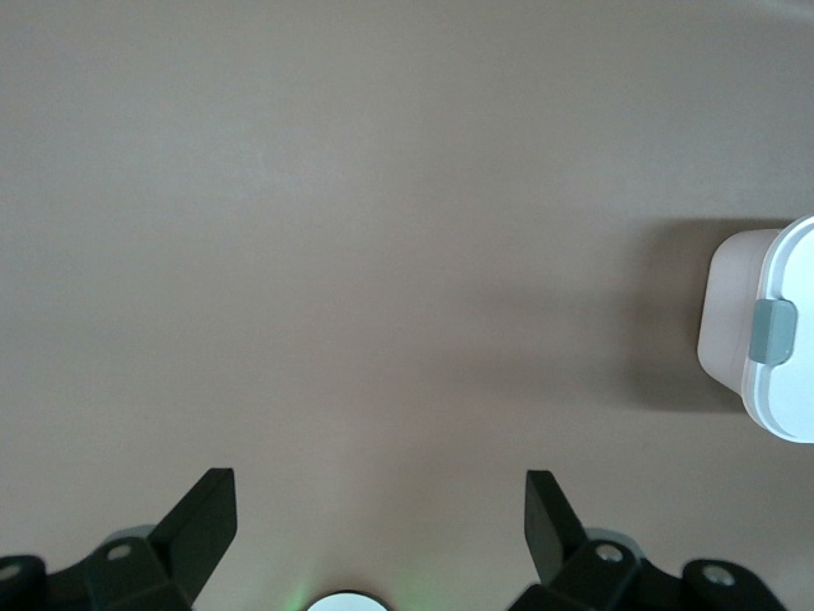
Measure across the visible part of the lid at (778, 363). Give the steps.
Physical span ≈ 20.9 cm
Opposite edges: (778, 236), (778, 435)
Span in the image = 435 - 236 = 199 px
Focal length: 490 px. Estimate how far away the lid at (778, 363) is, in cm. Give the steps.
Depth = focal length * physical span / span in the image = 490 * 20.9 / 199 = 51.5 cm
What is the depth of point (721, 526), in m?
0.699
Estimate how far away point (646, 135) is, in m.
0.601
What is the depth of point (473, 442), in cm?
67.2
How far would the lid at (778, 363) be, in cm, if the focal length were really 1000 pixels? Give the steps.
Depth = focal length * physical span / span in the image = 1000 * 20.9 / 199 = 105.0 cm
